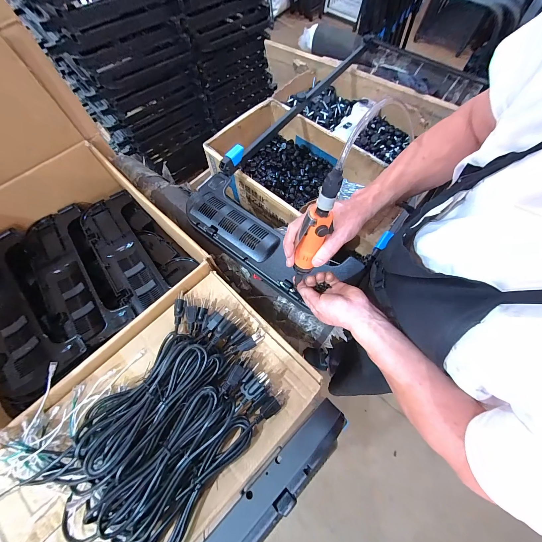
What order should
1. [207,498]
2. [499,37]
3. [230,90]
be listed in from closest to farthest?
[207,498]
[499,37]
[230,90]

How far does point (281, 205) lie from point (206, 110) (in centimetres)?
114.6

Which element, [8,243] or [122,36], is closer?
[8,243]

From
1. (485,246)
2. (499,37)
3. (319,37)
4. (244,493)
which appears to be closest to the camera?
(485,246)

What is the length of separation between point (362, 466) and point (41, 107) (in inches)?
70.22

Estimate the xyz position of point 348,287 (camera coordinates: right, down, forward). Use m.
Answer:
(0.150, 0.033, 0.475)

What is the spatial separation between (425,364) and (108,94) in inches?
64.19

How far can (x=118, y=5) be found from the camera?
1.009m

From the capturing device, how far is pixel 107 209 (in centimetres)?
78.4

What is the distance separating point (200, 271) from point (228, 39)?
4.899 ft

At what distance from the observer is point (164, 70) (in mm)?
1296

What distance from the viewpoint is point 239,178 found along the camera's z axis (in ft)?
2.553

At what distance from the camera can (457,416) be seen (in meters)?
0.333

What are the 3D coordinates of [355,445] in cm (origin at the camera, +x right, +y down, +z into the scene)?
(41.5, 86.0, 120.3)

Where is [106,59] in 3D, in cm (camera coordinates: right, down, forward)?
(-75.8, -97.7, 113.0)

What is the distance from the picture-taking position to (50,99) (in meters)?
0.607

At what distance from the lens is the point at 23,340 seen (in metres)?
0.557

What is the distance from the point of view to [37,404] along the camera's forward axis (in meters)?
0.441

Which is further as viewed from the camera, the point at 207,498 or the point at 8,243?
the point at 8,243

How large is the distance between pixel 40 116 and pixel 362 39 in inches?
43.42

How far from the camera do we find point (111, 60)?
3.749 feet

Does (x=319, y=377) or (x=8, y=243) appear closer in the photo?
(x=319, y=377)

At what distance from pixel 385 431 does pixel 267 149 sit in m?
1.429
